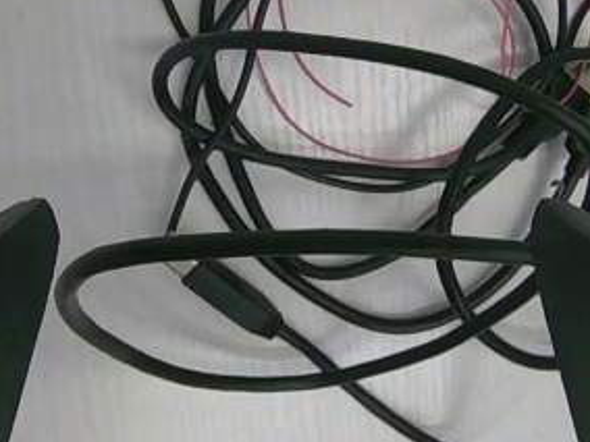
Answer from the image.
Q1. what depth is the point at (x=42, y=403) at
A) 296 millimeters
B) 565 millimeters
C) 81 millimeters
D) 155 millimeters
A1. A

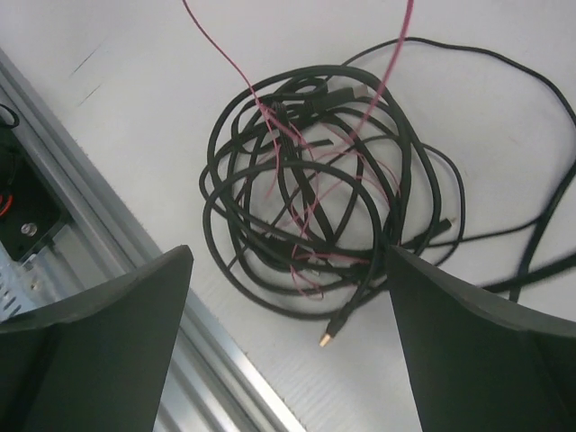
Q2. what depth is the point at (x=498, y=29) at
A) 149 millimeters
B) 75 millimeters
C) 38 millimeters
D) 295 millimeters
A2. D

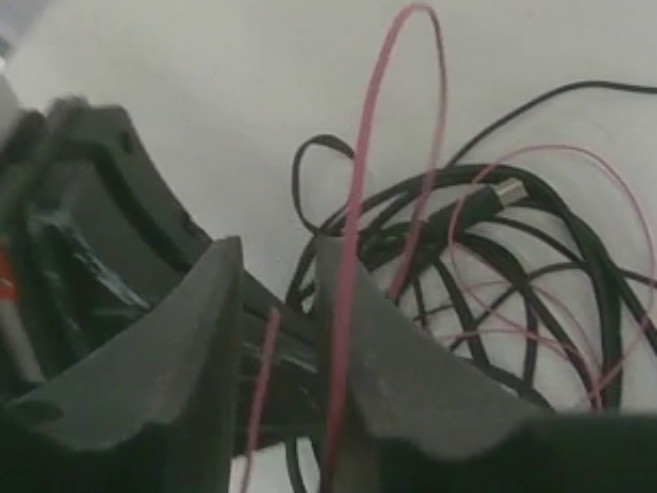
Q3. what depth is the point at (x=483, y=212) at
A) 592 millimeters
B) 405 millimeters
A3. B

